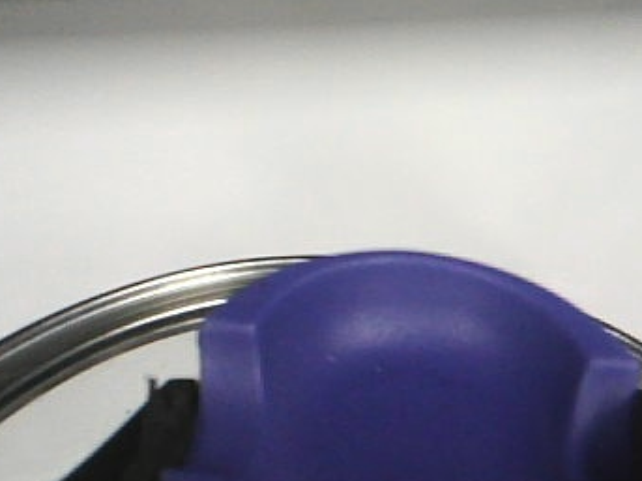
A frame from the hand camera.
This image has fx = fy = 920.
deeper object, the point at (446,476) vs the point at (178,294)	point at (178,294)
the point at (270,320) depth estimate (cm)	11
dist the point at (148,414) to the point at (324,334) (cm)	3
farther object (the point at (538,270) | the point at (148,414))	point at (538,270)
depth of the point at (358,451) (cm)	11
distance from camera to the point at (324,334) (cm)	12
